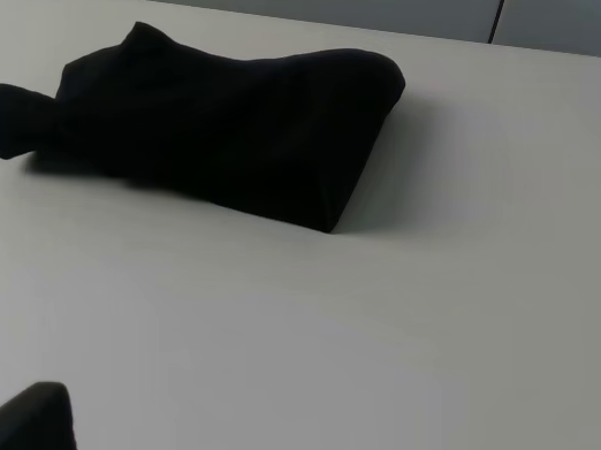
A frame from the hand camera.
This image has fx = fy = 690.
Input: For this image, determine the depth of pixel x=390, y=272. Use cm. Round it. Just the number.
Output: 46
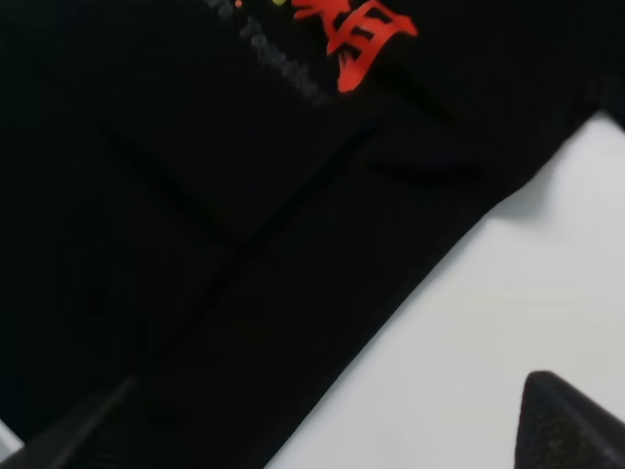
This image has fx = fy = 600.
Input: For this image, determine the depth of pixel x=483, y=358. Use cm. Round it. Just the number.
Output: 33
